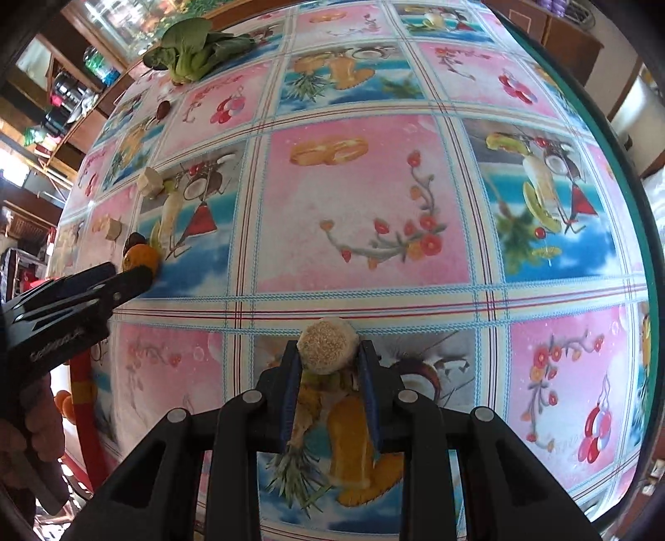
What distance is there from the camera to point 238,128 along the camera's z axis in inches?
7.32

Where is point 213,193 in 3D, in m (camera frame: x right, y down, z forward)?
(-0.088, -0.067, 0.173)

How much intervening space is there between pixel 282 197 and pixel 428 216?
3.63 inches

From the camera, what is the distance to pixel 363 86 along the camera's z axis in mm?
170

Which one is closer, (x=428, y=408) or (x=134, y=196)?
(x=428, y=408)

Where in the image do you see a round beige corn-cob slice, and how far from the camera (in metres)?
(328, 344), 0.113 metres

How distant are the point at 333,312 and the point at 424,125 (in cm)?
14.5

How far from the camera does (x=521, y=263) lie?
0.389ft

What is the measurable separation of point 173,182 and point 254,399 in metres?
0.209

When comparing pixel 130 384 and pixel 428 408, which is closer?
pixel 428 408

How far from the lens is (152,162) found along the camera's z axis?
211mm

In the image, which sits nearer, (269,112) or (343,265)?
(343,265)

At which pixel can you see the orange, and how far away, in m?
[141,257], 0.151 m

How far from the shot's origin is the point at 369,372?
93mm

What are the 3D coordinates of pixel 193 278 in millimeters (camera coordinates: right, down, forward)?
(-95, -2, 161)

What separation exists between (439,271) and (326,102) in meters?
0.160

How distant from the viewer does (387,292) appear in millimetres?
132

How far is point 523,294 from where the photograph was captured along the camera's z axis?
0.115 metres

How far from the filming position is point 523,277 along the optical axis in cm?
11.7
